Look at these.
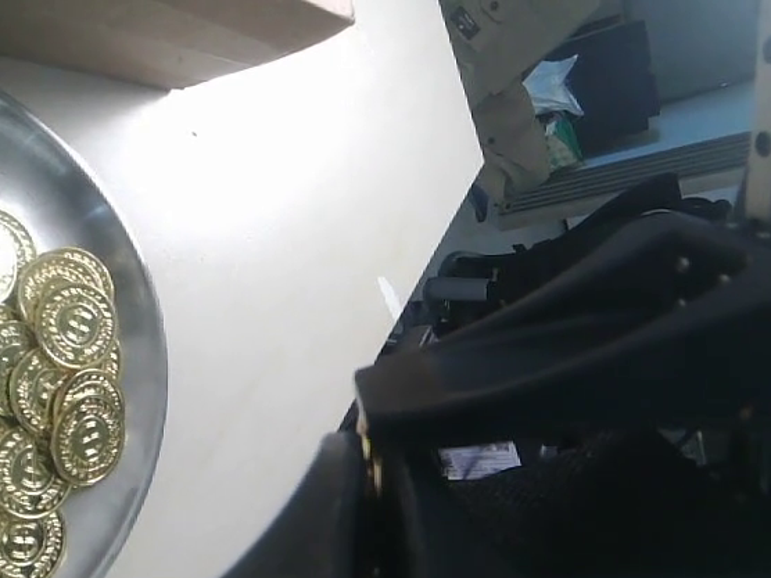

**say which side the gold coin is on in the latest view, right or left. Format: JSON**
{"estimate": "left"}

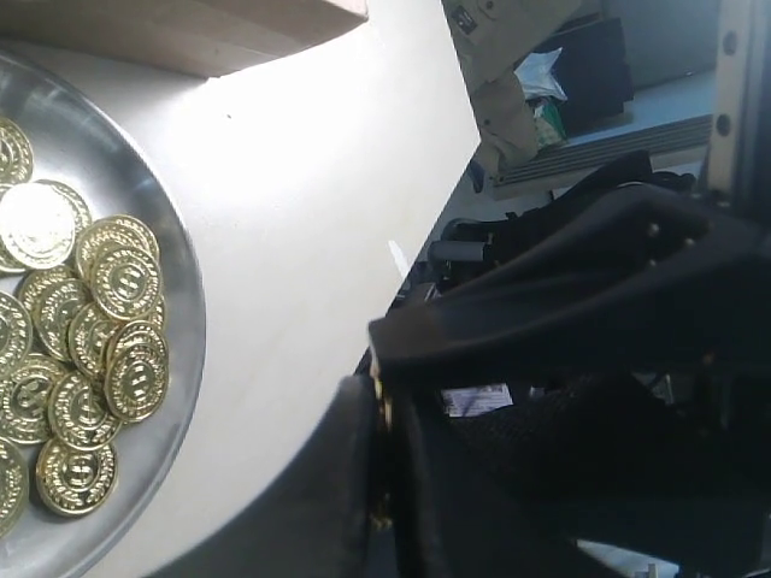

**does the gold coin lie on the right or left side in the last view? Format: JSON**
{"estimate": "left"}

